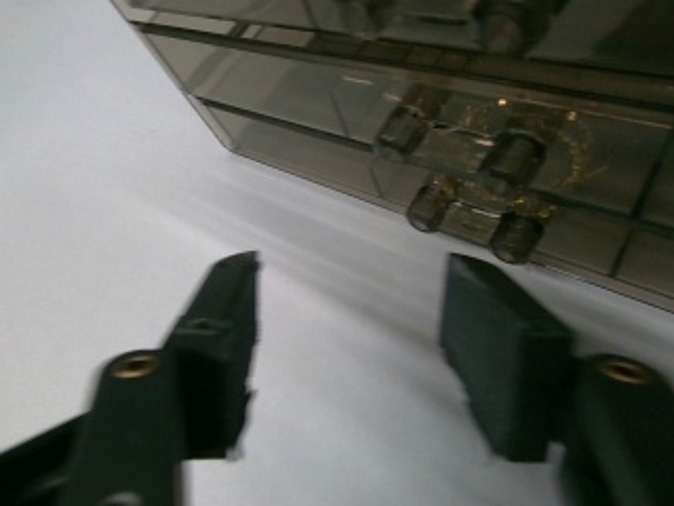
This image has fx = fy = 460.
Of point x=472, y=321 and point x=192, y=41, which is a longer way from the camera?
Point x=192, y=41

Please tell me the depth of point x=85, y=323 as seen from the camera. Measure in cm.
18.2 centimetres

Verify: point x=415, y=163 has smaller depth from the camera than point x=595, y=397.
No

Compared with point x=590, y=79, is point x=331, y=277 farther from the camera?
Yes

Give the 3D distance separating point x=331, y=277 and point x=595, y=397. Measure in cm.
9.8 centimetres

